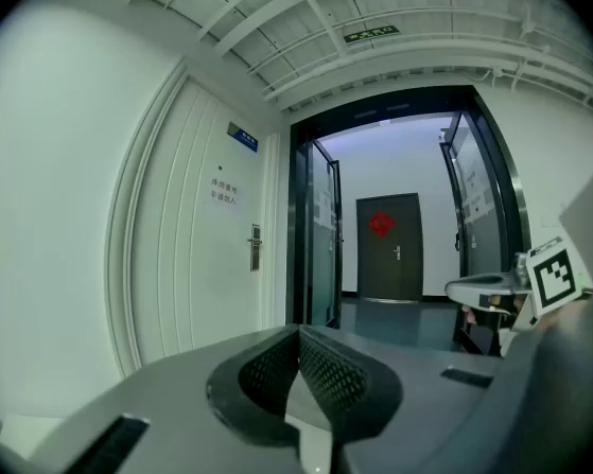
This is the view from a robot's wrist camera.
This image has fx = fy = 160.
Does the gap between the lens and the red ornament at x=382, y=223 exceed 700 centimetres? nope
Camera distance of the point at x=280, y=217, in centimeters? 141 centimetres
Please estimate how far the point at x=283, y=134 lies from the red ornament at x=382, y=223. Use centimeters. 292 centimetres
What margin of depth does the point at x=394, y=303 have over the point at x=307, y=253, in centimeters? 165 centimetres
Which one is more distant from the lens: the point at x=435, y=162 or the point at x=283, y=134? the point at x=435, y=162
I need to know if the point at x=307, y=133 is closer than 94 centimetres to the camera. nope
